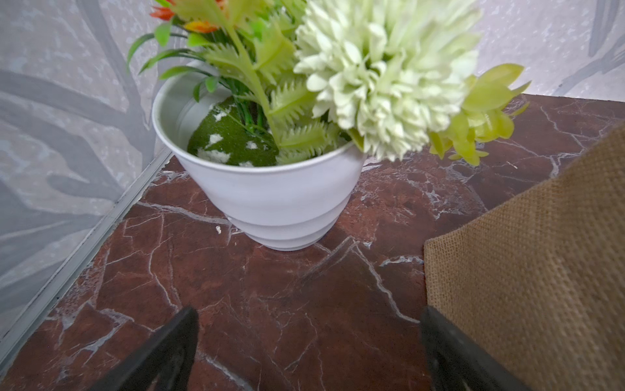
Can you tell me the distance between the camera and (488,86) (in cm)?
10.3

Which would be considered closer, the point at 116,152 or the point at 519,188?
the point at 519,188

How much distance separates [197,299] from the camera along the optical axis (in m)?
0.169

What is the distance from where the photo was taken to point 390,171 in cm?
24.5

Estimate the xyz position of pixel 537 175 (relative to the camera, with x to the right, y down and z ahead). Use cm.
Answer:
(24.8, -1.9, 23.9)

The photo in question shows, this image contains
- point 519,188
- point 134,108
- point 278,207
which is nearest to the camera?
point 278,207

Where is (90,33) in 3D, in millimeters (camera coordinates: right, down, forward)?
(-239, -162, 236)

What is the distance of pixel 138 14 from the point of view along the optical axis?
0.282 m

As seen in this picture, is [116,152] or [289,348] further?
[116,152]

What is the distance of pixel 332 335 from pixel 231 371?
7.0 cm

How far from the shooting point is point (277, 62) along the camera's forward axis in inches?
2.95

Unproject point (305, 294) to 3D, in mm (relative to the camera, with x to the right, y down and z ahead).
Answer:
(-5, 73, 171)

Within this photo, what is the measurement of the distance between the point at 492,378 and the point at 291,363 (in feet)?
0.398

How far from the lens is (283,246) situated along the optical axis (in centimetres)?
17.0

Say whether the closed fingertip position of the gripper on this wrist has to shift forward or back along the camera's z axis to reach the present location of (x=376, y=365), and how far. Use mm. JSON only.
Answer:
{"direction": "forward", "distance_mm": 49}

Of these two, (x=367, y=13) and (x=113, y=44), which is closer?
(x=367, y=13)

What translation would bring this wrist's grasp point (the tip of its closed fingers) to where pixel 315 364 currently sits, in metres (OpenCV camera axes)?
(0.003, 0.055, 0.050)

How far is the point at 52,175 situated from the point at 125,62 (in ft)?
0.490

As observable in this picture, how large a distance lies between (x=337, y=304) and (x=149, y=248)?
169 mm

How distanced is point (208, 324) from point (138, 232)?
11.1cm

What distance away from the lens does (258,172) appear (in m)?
0.089

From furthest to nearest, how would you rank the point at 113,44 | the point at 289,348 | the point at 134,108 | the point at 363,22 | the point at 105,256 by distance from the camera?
the point at 134,108, the point at 113,44, the point at 105,256, the point at 289,348, the point at 363,22

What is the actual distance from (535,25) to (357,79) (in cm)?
42.9

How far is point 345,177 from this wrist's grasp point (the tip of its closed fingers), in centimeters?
6.3

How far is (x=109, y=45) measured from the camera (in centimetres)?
25.5

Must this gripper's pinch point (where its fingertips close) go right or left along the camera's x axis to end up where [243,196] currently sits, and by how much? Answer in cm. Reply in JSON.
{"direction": "left", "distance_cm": 3.3}

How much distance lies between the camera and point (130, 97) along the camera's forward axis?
0.286m
